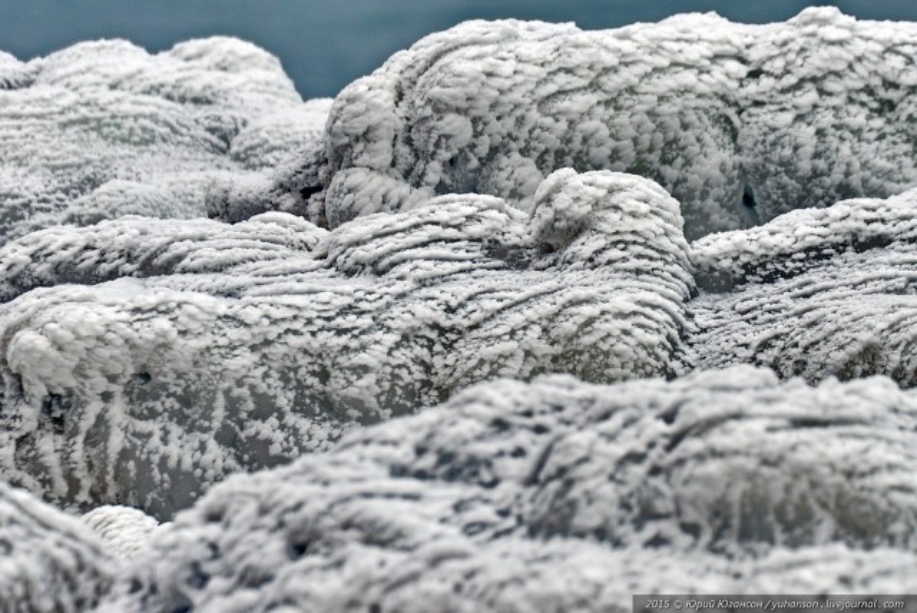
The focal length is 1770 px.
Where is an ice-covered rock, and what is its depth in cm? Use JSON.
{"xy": [546, 113], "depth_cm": 260.7}
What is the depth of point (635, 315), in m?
2.131
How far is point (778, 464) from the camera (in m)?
1.415
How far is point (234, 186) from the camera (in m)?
3.037
